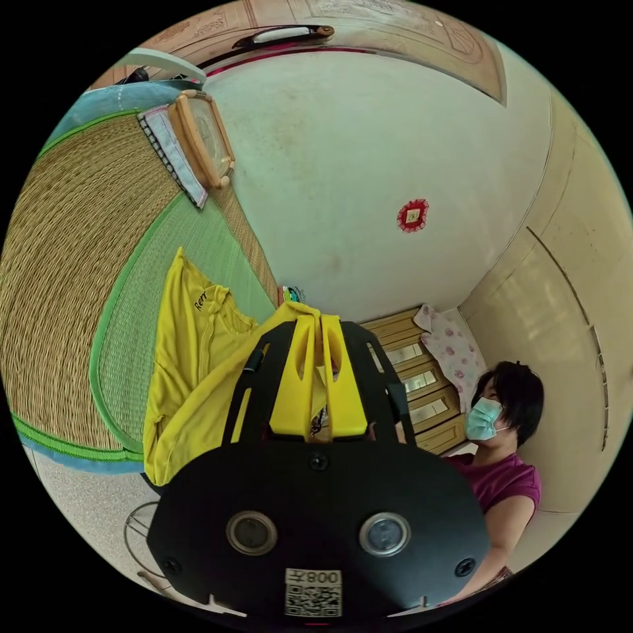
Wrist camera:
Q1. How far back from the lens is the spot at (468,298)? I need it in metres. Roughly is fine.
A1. roughly 2.67 m

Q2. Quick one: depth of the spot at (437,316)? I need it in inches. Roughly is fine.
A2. roughly 95 in

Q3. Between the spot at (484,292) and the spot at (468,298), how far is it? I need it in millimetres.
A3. roughly 386 mm

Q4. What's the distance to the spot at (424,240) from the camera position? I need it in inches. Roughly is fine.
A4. roughly 57 in

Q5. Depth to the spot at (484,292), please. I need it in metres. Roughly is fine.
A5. roughly 2.29 m

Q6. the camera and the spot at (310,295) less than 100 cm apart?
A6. no

